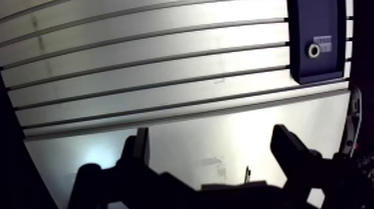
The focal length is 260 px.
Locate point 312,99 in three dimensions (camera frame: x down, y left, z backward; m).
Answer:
(-0.012, -0.290, -0.537)

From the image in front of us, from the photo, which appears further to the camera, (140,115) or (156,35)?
(140,115)

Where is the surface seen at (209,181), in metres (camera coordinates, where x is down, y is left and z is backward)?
(0.188, -0.057, -0.604)

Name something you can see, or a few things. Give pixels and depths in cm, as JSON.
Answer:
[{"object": "smooth plate", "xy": [185, 141], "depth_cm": 54.6}, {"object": "tray", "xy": [315, 9], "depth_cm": 45.0}, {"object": "bearing", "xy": [313, 50], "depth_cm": 48.7}]

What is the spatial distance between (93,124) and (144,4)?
0.893 feet

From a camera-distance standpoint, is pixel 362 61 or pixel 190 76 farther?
pixel 362 61

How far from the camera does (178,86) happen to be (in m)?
0.501

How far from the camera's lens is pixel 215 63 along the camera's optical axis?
48.8 centimetres

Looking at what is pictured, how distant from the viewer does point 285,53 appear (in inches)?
19.37

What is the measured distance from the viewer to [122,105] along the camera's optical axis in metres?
0.505

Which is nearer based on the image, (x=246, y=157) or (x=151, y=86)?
(x=151, y=86)

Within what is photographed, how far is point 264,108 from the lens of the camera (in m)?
0.534

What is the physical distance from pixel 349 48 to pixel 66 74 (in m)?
0.627

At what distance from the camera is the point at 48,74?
0.459 meters

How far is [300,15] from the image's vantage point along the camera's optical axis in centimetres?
45.4

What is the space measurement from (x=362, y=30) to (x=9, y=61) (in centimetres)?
199.9

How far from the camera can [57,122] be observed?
20.06 inches

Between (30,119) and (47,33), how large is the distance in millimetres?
204
